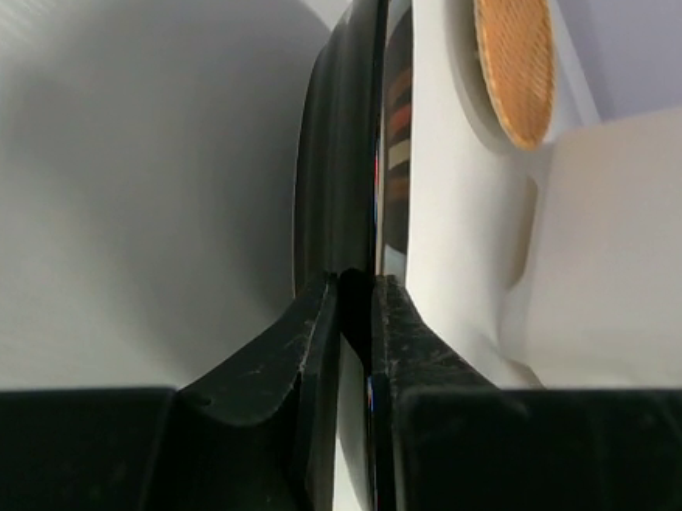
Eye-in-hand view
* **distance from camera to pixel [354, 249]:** 138 mm
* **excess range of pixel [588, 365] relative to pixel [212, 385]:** 346 mm
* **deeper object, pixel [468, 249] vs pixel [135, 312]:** pixel [468, 249]
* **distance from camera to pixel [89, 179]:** 192 mm
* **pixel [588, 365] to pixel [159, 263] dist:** 331 mm
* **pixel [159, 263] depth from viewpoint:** 213 mm
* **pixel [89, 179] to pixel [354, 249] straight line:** 100 mm
